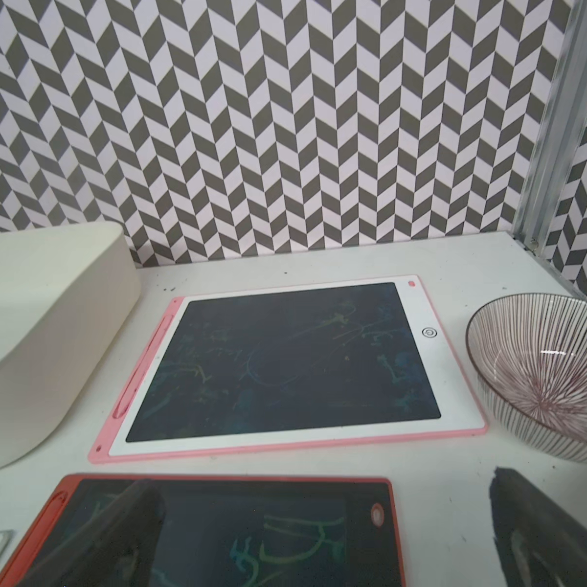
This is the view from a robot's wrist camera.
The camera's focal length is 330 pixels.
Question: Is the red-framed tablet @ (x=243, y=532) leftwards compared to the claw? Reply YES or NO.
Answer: YES

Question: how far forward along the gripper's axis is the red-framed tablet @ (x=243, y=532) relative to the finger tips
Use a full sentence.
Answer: Measured along the approach axis, the fingertips are short of the red-framed tablet @ (x=243, y=532) by 52 millimeters.

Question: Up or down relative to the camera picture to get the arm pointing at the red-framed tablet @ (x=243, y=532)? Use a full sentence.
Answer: Aiming the end effector at the red-framed tablet @ (x=243, y=532) requires, in the camera image, a move down.

